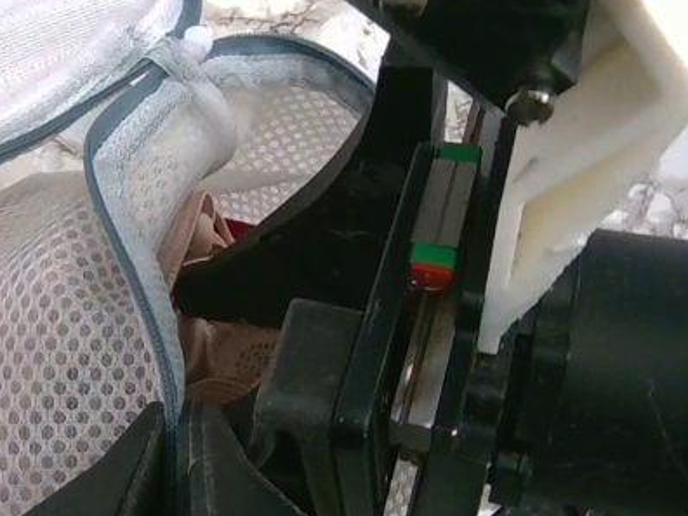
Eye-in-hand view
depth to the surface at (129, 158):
16.8 cm
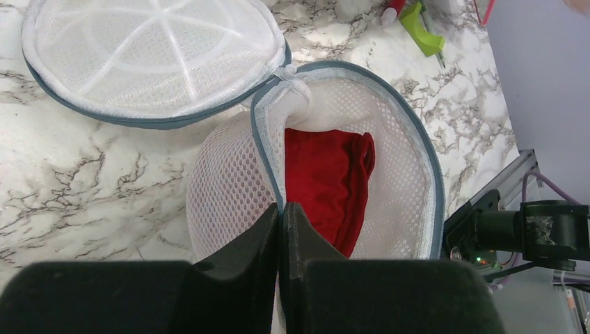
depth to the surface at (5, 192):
18.0 cm
